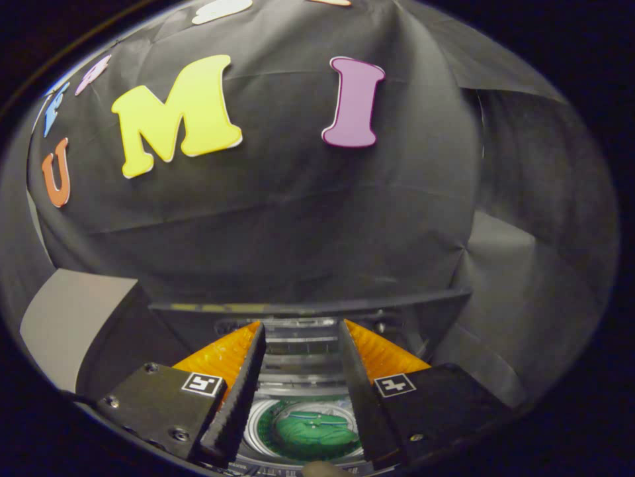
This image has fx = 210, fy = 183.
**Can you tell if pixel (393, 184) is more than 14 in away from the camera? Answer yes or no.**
Yes.

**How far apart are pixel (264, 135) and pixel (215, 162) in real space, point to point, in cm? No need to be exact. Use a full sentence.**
Between pixel (264, 135) and pixel (215, 162), the distance is 13 cm.

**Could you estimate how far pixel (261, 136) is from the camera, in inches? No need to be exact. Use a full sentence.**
The depth of pixel (261, 136) is 16 in.

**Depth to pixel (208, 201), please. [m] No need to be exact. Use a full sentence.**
Pixel (208, 201) lies at roughly 0.47 m from the camera.

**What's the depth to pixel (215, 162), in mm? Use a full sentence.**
Pixel (215, 162) is at a depth of 413 mm.

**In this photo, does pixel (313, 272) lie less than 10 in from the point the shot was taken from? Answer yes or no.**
No.

